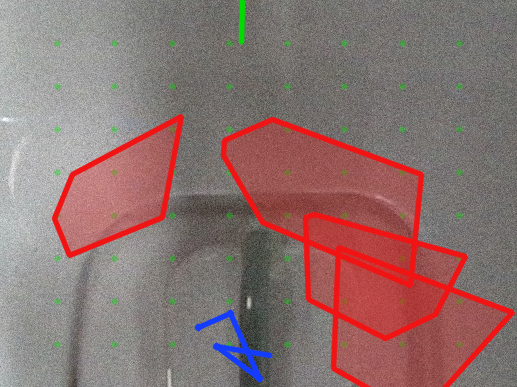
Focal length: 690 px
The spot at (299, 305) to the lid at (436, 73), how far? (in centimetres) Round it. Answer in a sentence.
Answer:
They're about 9 centimeters apart.
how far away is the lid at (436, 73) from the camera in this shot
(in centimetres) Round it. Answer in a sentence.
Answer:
It's about 22 centimeters away.
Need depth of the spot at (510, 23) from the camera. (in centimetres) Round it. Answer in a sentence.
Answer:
That's 22 centimeters.
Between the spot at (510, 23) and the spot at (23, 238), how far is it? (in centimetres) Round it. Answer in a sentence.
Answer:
It's about 17 centimeters.
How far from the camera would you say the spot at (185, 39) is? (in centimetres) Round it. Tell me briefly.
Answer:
Close to 21 centimeters.
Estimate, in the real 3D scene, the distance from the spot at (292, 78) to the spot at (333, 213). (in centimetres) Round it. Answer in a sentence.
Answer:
I'd say 4 centimeters.
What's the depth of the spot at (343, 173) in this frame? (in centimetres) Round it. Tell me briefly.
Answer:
About 22 centimeters from the camera.
